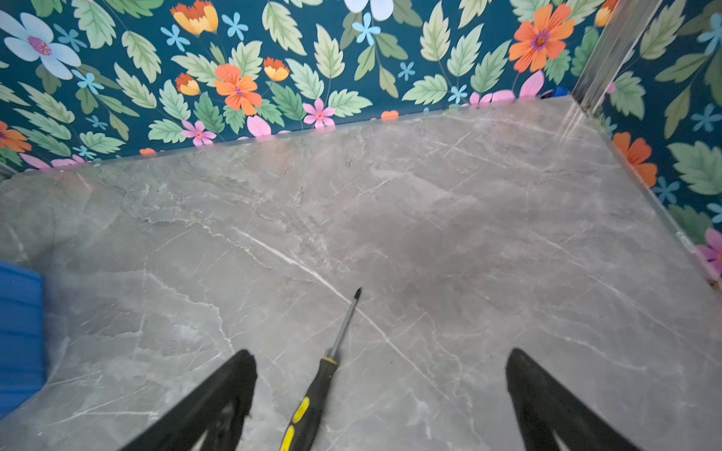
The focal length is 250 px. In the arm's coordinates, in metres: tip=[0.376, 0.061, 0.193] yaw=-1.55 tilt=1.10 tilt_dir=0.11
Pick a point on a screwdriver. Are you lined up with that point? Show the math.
Screwdriver: pixel (302, 429)
Where the gripper would land, going straight down: (407, 391)
Error right in the image ≈ -0.090 m
Error up in the image ≈ -0.025 m
Image right, in the arm's axes = (cos(yaw), sin(yaw)) = (cos(-1.55), sin(-1.55)) = (0.021, -1.000)
Image up, in the arm's axes = (-sin(yaw), cos(yaw)) = (1.000, 0.021)
Move = error right × image right + error up × image up = -0.090 × (0.021, -1.000) + (-0.025) × (1.000, 0.021) = (-0.027, 0.089) m
New position = tip + move = (0.376, 0.061) + (-0.027, 0.089) = (0.349, 0.150) m
Length of the move = √((-0.027)² + 0.089²) = 0.093 m
Lined up (within 0.02 m)? 0.093 ≥ 0.02, so no
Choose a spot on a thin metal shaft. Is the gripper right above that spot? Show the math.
Thin metal shaft: pixel (349, 314)
Where the gripper would land, going straight down: (407, 391)
Error right in the image ≈ -0.056 m
Error up in the image ≈ 0.068 m
Image right, in the arm's axes = (cos(yaw), sin(yaw)) = (cos(-1.55), sin(-1.55)) = (0.021, -1.000)
Image up, in the arm's axes = (-sin(yaw), cos(yaw)) = (1.000, 0.021)
Move = error right × image right + error up × image up = -0.056 × (0.021, -1.000) + 0.068 × (1.000, 0.021) = (0.067, 0.057) m
New position = tip + move = (0.376, 0.061) + (0.067, 0.057) = (0.443, 0.118) m
Length of the move = √(0.067² + 0.057²) = 0.088 m
Lined up (within 0.02 m)? 0.088 ≥ 0.02, so no
